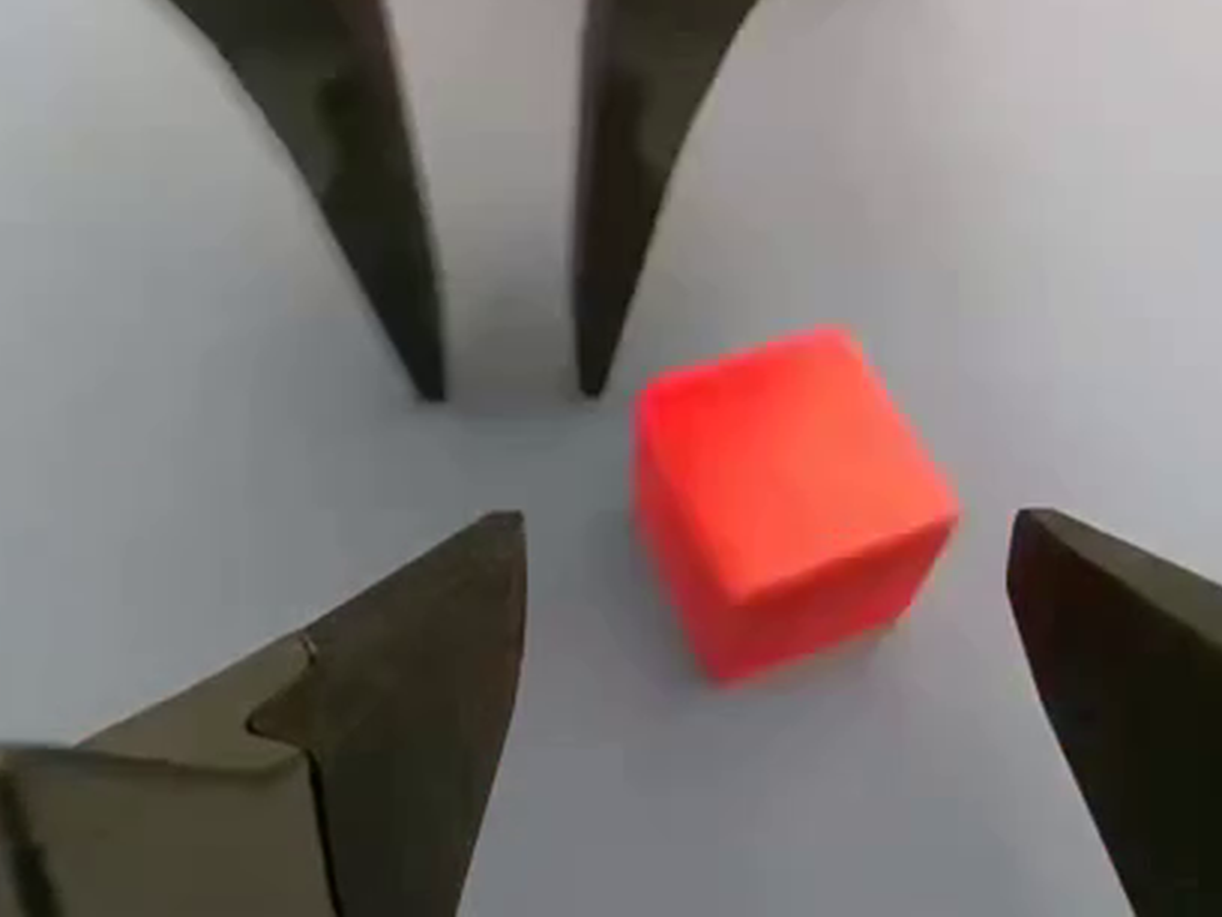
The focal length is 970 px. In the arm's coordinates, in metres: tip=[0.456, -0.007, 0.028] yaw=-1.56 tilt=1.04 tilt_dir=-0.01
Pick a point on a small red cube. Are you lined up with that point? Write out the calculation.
Small red cube: at (795, 492)
Going straight down, the gripper lands at: (765, 558)
Error right in the picture ≈ 0.004 m
Error up in the picture ≈ 0.009 m
Picture right, in the arm's axes = (cos(yaw), sin(yaw)) = (cos(-1.56), sin(-1.56)) = (0.011, -1.000)
Picture up, in the arm's axes = (-sin(yaw), cos(yaw)) = (1.000, 0.011)
Move = error right * picture right + error up * picture up = 0.004 * (0.011, -1.000) + 0.009 * (1.000, 0.011) = (0.009, -0.004) m
New position = tip + move = (0.456, -0.007) + (0.009, -0.004) = (0.465, -0.011) m
Length of the move = sqrt(0.009^2 + (-0.004)^2) = 0.010 m
Lined up (within 0.02 m)? 0.010 < 0.02, so yes
